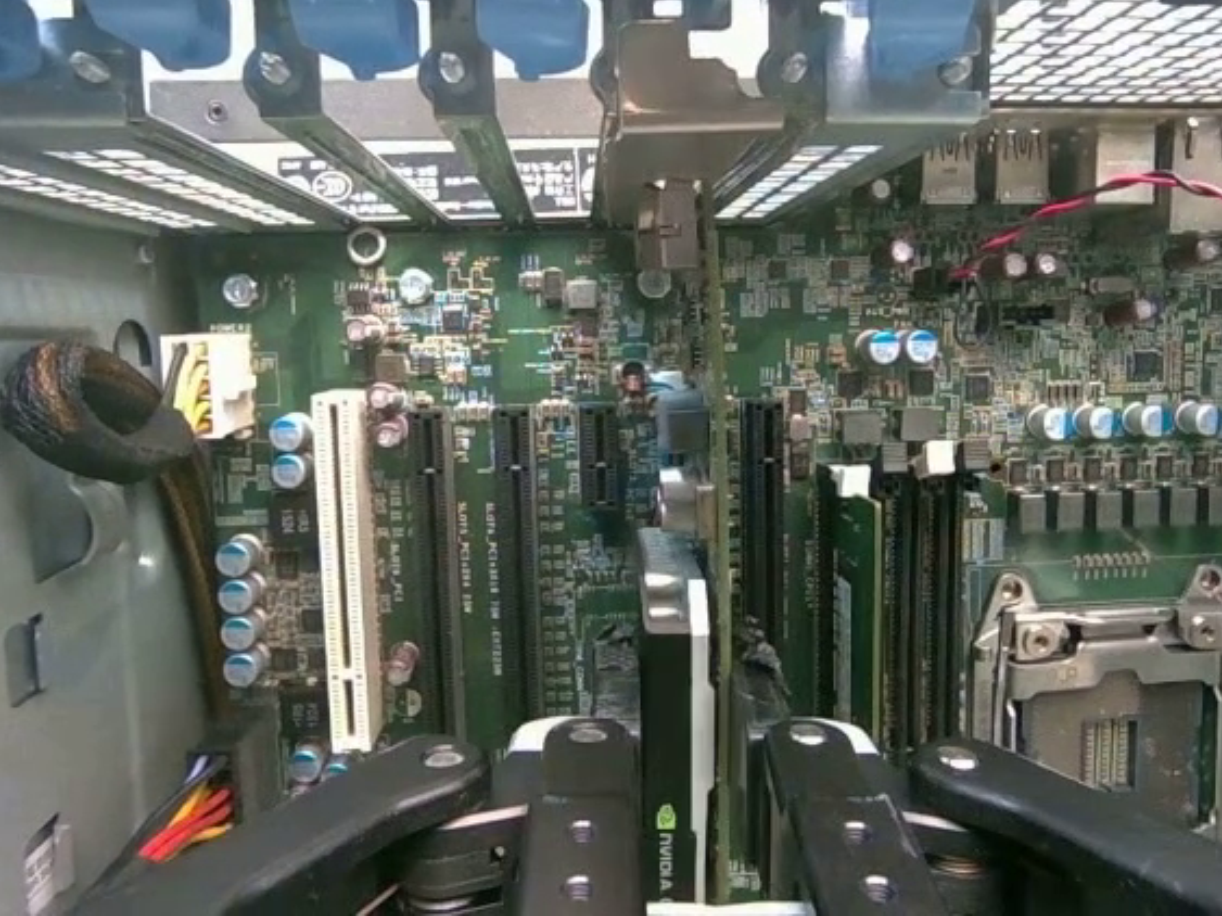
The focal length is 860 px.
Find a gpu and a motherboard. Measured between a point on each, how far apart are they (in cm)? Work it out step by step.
Gpu: at (673, 741), depth ≈ 13.6 cm
Motherboard: at (990, 376), depth ≈ 21.9 cm
Difference across the image ≈ 10.5 cm
Depth difference = 21.9 - 13.6 = 8.3 cm
Distance = √(difference across the image² + depth difference²) = √(10.5² + 8.3²) = 13.4 cm
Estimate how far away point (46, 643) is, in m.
0.156
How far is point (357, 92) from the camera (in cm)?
10.1
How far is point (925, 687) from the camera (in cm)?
22.3
